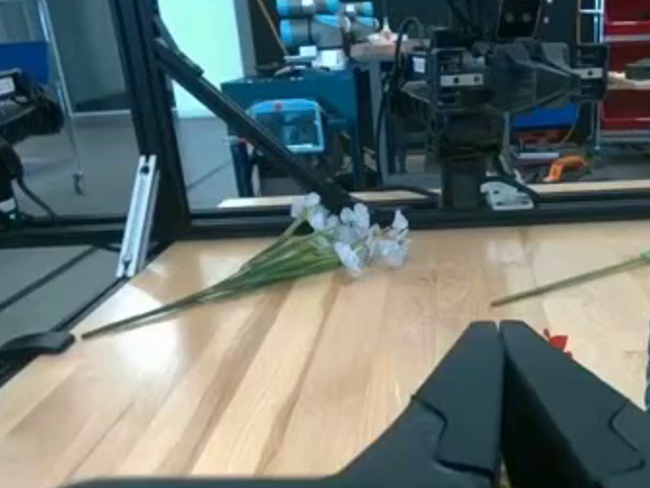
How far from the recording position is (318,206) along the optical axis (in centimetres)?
75.4

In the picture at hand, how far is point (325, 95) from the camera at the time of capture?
107.82 inches

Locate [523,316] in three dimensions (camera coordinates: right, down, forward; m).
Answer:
(0.169, 0.062, 0.514)

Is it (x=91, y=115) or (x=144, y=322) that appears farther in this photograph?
(x=91, y=115)

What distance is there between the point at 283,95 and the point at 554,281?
91.66 inches

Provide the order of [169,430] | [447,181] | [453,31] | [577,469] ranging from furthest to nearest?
1. [447,181]
2. [453,31]
3. [169,430]
4. [577,469]

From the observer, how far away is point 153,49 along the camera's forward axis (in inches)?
29.05

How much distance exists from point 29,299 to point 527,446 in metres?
0.766

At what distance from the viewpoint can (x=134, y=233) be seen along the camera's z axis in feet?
2.440

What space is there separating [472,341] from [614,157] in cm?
379.5

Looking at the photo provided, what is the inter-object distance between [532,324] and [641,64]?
3.222m

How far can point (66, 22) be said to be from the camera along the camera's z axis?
5.163 metres

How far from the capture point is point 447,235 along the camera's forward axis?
726 mm

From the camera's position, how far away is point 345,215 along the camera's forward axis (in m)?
0.694

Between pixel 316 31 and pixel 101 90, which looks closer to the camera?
pixel 316 31

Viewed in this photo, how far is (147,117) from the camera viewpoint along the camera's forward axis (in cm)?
76.5

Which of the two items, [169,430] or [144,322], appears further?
[144,322]

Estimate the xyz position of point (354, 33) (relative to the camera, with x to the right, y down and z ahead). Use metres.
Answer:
(0.153, -1.015, 3.041)

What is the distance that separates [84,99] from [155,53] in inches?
194.99

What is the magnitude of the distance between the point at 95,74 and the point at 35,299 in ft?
16.405

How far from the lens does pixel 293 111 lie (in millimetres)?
2728

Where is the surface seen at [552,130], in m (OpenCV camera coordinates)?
(1.439, -0.721, 3.787)

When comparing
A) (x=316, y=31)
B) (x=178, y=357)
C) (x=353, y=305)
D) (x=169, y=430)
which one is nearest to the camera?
(x=169, y=430)
